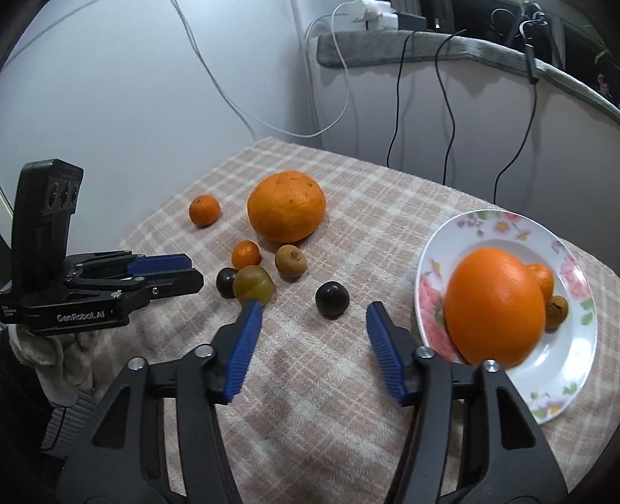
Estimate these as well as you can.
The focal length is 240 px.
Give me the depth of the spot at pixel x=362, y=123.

0.463 m.

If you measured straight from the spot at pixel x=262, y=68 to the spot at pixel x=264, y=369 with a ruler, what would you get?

Estimated: 0.486 m.

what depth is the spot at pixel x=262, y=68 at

Looks like 0.364 m.

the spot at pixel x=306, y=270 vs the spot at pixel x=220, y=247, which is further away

The spot at pixel x=220, y=247 is more distant.

